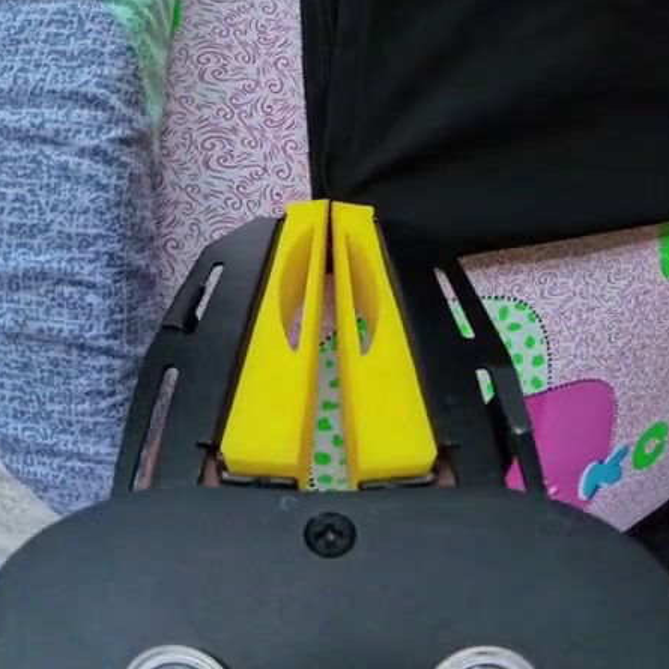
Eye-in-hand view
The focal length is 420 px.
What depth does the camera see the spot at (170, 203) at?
About 7.4 in.

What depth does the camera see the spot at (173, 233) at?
About 7.6 in.

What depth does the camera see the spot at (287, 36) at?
About 7.0 in.

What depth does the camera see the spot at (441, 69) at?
About 7.5 in.

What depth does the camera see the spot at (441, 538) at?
About 2.1 in.

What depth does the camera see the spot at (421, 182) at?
About 8.0 in.

